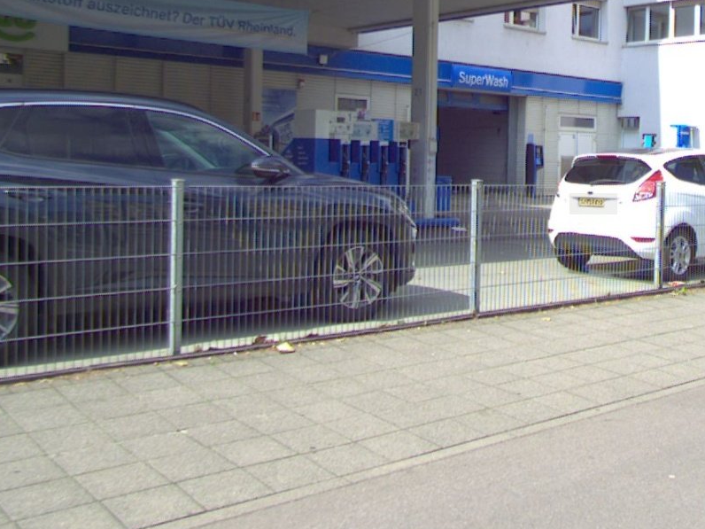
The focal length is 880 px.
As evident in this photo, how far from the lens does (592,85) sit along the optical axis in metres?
28.7

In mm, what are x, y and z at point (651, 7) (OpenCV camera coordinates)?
(10293, -8470, 28696)

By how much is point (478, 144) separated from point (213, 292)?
24.2 metres

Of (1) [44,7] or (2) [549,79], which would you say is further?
(2) [549,79]

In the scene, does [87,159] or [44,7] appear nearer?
[87,159]

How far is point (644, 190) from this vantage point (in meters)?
9.19

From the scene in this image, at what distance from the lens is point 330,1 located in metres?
18.5

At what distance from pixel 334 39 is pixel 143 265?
55.7ft

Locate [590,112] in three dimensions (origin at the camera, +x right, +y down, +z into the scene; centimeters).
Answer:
(816, -495, 2907)

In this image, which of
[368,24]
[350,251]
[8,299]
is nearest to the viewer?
[8,299]

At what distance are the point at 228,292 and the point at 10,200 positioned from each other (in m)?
1.53

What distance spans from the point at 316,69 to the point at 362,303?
16522 mm

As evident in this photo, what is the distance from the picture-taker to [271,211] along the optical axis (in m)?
6.37

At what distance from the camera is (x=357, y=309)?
6.87 meters

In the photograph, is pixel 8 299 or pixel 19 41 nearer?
pixel 8 299

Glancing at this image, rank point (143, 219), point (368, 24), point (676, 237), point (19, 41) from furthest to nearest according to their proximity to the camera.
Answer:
point (368, 24)
point (19, 41)
point (676, 237)
point (143, 219)

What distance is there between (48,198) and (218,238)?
1130 mm

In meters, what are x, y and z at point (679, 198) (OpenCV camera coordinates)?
(3.59, -0.68, 9.26)

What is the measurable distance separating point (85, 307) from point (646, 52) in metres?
26.8

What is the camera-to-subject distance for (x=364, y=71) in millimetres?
23326

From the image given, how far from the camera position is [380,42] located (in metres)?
23.5

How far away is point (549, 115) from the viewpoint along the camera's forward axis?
27.9 m

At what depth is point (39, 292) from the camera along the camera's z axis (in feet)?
19.2
